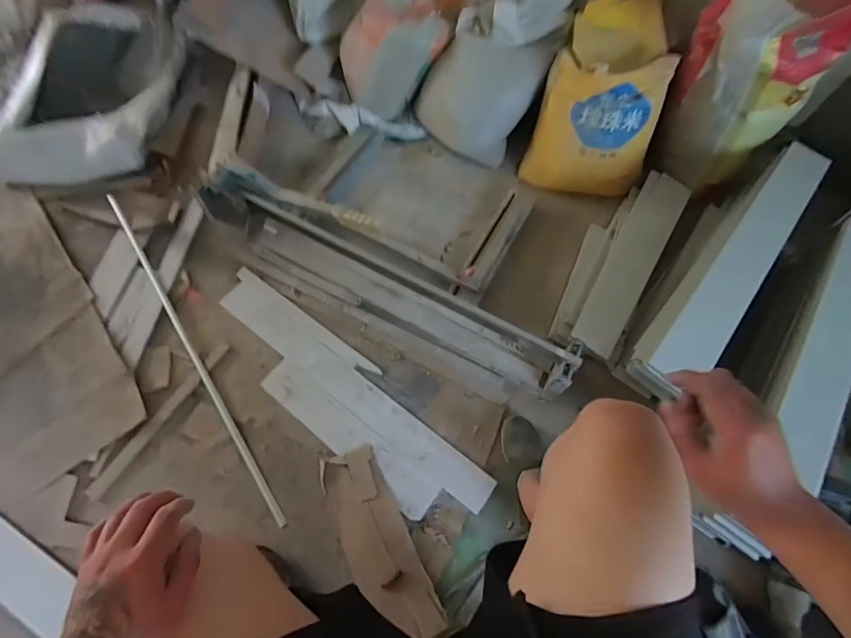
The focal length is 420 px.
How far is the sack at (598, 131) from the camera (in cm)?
115.9
